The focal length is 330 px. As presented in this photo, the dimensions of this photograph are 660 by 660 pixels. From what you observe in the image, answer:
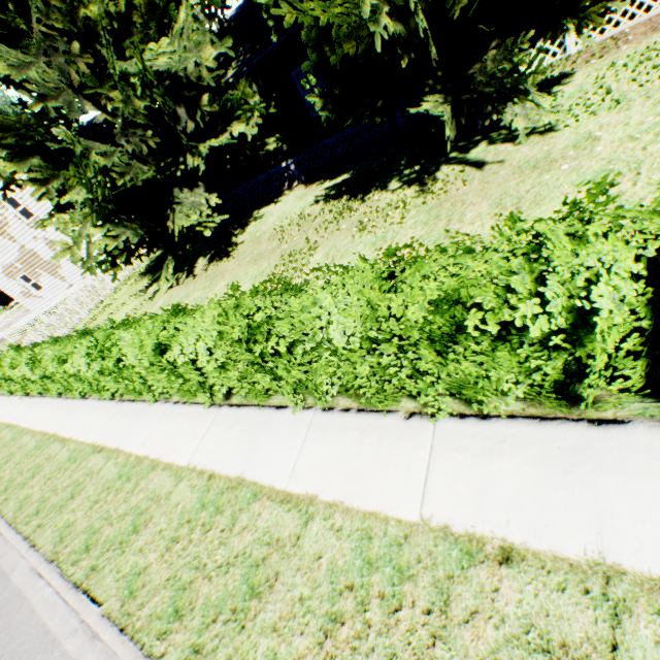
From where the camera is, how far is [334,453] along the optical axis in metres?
4.18

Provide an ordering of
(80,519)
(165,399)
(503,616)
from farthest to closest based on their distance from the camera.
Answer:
(165,399) > (80,519) > (503,616)

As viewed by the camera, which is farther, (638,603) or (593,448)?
(593,448)

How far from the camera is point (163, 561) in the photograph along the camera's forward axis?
4371 mm

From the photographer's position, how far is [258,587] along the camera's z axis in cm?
351

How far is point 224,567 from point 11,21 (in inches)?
549

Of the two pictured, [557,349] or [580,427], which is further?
[580,427]

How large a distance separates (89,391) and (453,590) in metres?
9.73

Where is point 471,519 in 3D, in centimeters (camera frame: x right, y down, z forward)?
(128, 170, 297)

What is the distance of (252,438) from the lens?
5.12 metres

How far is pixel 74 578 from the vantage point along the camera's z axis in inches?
197

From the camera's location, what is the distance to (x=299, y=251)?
9.62m

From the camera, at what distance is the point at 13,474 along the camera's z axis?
28.8ft

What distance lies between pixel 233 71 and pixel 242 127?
238 centimetres

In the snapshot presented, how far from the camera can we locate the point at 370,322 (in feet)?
10.5

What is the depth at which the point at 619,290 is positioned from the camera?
7.19ft

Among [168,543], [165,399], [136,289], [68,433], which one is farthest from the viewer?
[136,289]

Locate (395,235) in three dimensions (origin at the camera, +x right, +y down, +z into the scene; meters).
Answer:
(1.47, -2.11, 7.39)

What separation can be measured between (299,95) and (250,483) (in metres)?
13.4

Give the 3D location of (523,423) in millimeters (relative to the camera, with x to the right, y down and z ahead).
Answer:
(1933, 933, 3299)

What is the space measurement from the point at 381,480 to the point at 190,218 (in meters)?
10.9

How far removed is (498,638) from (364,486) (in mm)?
1619

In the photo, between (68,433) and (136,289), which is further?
(136,289)
